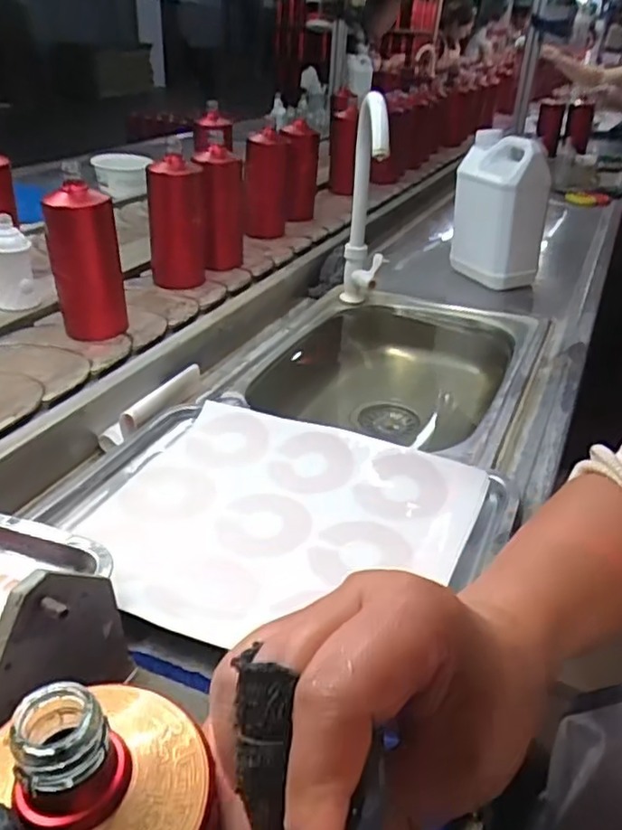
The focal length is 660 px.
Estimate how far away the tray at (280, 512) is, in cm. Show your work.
Opposite edges: (78, 484), (468, 581)
Physical size ≈ 34.7 cm
Apparent size = √((468 - 78)² + (581 - 484)²) = 402 px
Distance = focal length · physical size / apparent size = 660 · 34.7 / 402 = 57.0 cm
